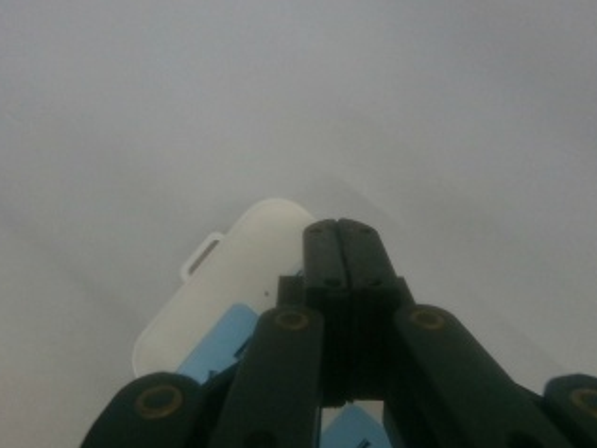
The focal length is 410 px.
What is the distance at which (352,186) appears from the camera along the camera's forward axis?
147 mm

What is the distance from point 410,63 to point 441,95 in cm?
1.6

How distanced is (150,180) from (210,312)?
0.061 meters

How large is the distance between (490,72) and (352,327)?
11.4cm

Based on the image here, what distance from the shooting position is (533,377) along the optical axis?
0.140 m

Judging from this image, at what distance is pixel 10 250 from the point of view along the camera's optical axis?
15.5 centimetres

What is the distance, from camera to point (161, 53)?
15.4 centimetres

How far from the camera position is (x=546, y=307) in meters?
0.140

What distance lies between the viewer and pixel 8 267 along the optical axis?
0.509 feet

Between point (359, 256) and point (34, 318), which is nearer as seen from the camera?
point (359, 256)

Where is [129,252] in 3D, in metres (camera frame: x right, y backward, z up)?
(-0.063, -0.152, -0.011)

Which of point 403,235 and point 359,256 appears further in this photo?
point 403,235

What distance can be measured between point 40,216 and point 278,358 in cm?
13.4

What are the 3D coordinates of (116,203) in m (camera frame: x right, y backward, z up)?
(-0.068, -0.153, 0.008)

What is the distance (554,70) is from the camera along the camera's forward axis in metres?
0.143

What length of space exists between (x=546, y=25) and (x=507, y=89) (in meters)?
0.027

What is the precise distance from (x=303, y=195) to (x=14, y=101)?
117mm

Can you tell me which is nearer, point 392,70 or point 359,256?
point 359,256

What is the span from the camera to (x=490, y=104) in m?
0.144

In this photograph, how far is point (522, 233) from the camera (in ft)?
0.465

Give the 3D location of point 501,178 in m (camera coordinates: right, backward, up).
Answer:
(0.071, -0.143, 0.016)
